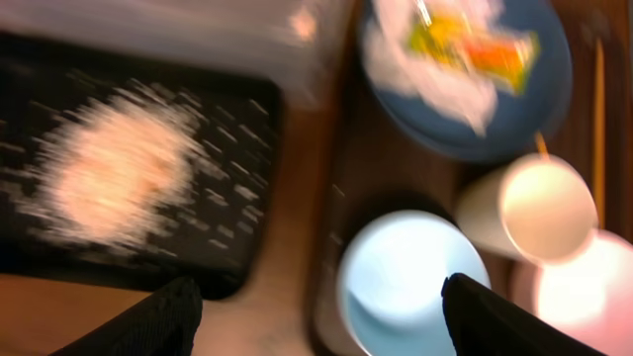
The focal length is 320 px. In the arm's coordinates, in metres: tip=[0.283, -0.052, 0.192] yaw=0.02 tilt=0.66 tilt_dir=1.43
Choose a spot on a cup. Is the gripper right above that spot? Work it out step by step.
Cup: at (526, 216)
Where the gripper would land: (289, 258)
Error right in the image ~ 0.199 m
Error up in the image ~ 0.037 m
Image right, in the arm's axes = (cos(yaw), sin(yaw)) = (cos(0.02), sin(0.02)) = (1.000, 0.020)
Image up, in the arm's axes = (-sin(yaw), cos(yaw)) = (-0.020, 1.000)
Move = error right * image right + error up * image up = 0.199 * (1.000, 0.020) + 0.037 * (-0.020, 1.000) = (0.198, 0.041) m
Goal = tip + move = (0.283, -0.052) + (0.198, 0.041) = (0.481, -0.011) m
Length of the move = sqrt(0.198**2 + 0.041**2) = 0.202 m
Lined up (within 0.02 m)? 0.202 >= 0.02, so no
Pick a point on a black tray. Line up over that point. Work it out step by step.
Black tray: at (55, 74)
Where the gripper would land: (289, 258)
Error right in the image ~ -0.221 m
Error up in the image ~ 0.164 m
Image right, in the arm's axes = (cos(yaw), sin(yaw)) = (cos(0.02), sin(0.02)) = (1.000, 0.020)
Image up, in the arm's axes = (-sin(yaw), cos(yaw)) = (-0.020, 1.000)
Move = error right * image right + error up * image up = -0.221 * (1.000, 0.020) + 0.164 * (-0.020, 1.000) = (-0.224, 0.160) m
Goal = tip + move = (0.283, -0.052) + (-0.224, 0.160) = (0.059, 0.108) m
Length of the move = sqrt((-0.224)**2 + 0.160**2) = 0.275 m
Lined up to begin with (within 0.02 m)? 0.275 >= 0.02, so no
